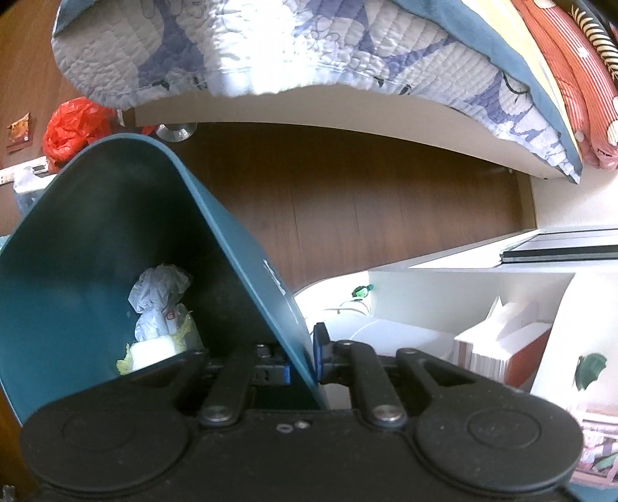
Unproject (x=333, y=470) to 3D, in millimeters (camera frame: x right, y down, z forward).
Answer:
(5, 35, 40)

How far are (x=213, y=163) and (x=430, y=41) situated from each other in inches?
14.47

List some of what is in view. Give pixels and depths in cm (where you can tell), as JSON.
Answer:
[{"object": "bed", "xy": [348, 116], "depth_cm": 28.5}, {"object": "wooden floor", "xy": [386, 209], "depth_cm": 57.4}, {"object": "teal trash bin", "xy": [116, 216]}, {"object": "quilted blue-and-white blanket", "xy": [240, 50], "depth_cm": 10.7}, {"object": "small brown packet", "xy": [19, 131]}]

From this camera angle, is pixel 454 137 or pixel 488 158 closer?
pixel 454 137

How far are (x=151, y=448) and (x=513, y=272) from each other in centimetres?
35.1

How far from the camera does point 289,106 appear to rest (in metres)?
0.245

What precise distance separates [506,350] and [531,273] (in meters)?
0.149

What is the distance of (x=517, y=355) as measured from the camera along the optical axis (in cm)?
14.8

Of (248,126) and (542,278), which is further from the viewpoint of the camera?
(248,126)

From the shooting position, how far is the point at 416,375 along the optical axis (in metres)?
0.075

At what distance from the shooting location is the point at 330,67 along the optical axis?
0.144 meters

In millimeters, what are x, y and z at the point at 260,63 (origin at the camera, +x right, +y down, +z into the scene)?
(-22, -98, 113)

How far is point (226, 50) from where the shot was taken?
4.14 inches

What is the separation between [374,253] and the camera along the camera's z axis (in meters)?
0.557

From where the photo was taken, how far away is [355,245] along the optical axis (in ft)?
1.761

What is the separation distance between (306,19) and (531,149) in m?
0.471

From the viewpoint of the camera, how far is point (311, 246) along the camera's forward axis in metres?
0.496

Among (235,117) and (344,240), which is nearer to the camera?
(235,117)
